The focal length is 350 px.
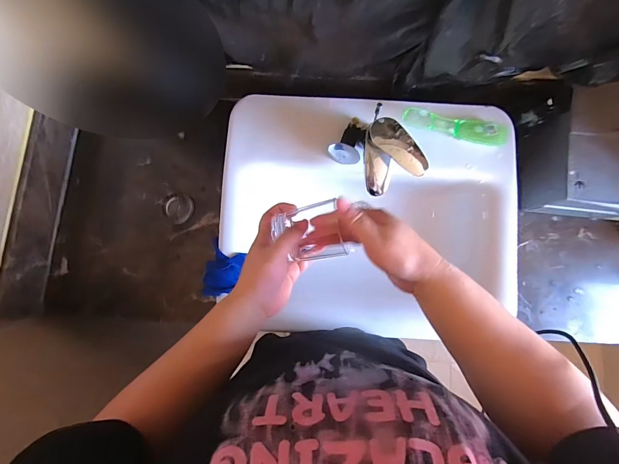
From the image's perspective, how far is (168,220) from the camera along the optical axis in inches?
28.94

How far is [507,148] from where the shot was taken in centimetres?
64.7

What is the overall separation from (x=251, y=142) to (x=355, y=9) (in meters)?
0.30

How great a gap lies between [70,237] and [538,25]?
0.90 m

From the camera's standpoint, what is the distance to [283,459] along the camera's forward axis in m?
0.21

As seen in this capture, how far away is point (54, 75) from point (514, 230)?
917 millimetres

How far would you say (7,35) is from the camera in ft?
1.91

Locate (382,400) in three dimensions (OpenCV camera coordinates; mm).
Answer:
(51, 118, 242)

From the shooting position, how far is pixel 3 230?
62.3cm

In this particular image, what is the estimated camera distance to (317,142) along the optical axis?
671 mm

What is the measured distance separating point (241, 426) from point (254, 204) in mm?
468

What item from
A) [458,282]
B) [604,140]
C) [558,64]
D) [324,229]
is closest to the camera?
[458,282]

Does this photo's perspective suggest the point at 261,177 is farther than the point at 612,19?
Yes

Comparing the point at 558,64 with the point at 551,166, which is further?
the point at 551,166

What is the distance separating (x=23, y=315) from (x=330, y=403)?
2.309 feet

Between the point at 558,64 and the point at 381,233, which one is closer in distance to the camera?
the point at 381,233

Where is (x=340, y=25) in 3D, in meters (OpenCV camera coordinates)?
(0.043, -0.281, 0.471)

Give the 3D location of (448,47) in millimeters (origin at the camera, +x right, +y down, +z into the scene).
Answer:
(199, -266, 496)

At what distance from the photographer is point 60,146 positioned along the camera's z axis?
71.5 centimetres

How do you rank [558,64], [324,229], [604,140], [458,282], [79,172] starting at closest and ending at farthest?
1. [458,282]
2. [324,229]
3. [558,64]
4. [604,140]
5. [79,172]

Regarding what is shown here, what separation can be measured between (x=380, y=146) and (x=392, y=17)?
0.555 feet

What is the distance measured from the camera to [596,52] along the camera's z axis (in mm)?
518

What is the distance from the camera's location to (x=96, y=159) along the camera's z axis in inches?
30.33
